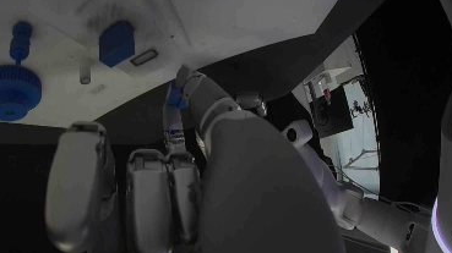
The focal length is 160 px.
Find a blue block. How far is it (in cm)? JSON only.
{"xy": [116, 43], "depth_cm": 8.6}
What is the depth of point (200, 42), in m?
0.147
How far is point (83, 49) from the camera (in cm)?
9.7
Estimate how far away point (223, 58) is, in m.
0.195
